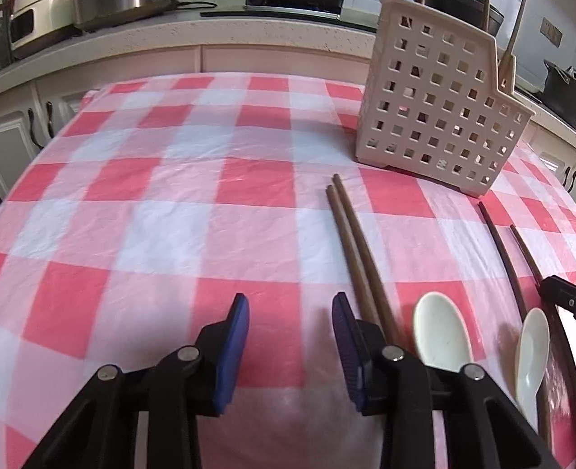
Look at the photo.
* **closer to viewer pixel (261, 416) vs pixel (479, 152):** pixel (261, 416)
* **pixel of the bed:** Can't see any bed.
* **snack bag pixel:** Can't see any snack bag.
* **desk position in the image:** (121, 216)
